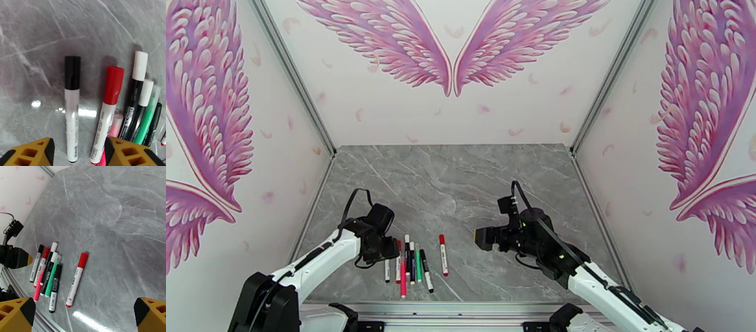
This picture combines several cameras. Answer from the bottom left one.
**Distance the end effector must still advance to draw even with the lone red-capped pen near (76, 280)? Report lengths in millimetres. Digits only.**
156

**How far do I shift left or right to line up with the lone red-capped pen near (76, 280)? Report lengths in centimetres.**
left: 2.0

